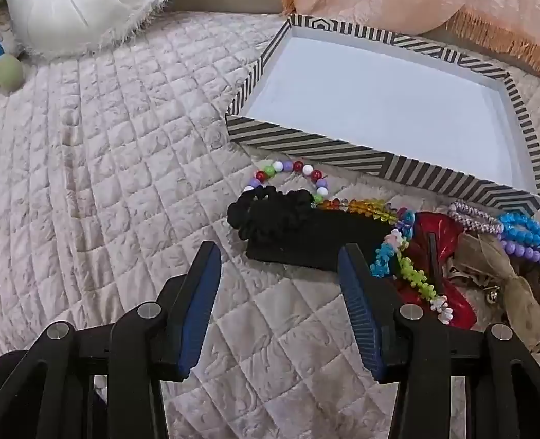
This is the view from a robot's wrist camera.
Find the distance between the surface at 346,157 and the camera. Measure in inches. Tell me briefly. Its depth is about 10.5 inches.
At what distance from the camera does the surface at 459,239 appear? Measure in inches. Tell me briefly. It's roughly 8.8 inches from the lens.
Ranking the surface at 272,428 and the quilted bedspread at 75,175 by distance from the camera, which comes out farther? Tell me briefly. The quilted bedspread at 75,175 is the more distant one.
